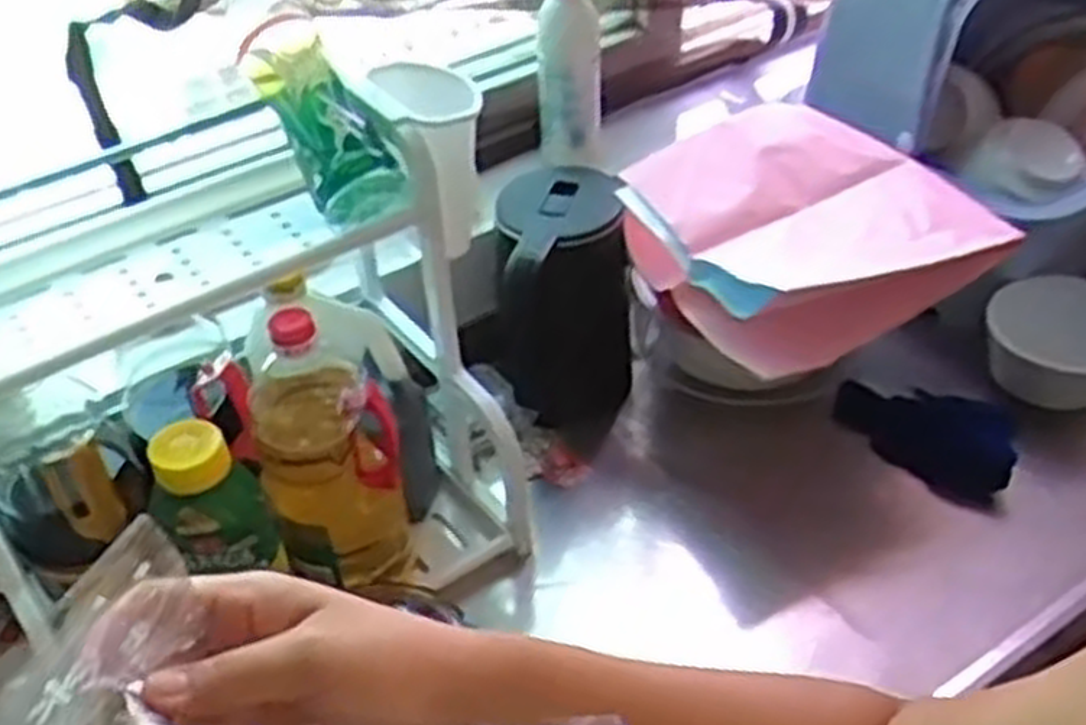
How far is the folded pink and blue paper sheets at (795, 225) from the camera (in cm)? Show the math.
Opposite edges: (617, 194), (1021, 241)
True size ≈ 38.1 cm
Size in pixels = √((1021 − 617)² + (241 − 194)²) = 407 px
Focal length ≈ 1120 px
Depth = focal length × true size ÷ size in pixels = 1120 × 38.1 ÷ 407 = 104.8 cm
